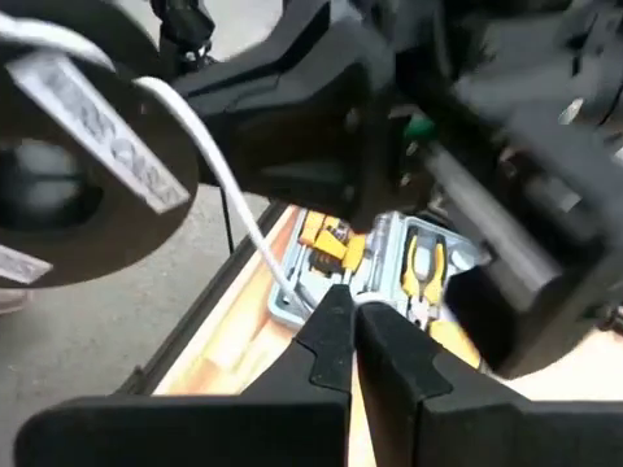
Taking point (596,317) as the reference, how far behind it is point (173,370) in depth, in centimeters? 30.4 cm
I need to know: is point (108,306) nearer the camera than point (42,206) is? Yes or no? No
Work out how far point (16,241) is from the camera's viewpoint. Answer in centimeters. 8.8 cm
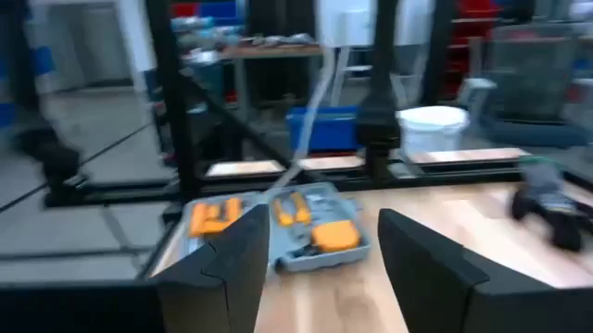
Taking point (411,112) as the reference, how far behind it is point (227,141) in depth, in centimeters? 64.8 cm
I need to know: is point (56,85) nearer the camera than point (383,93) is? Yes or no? No
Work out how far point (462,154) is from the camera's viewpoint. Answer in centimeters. 72.3 cm
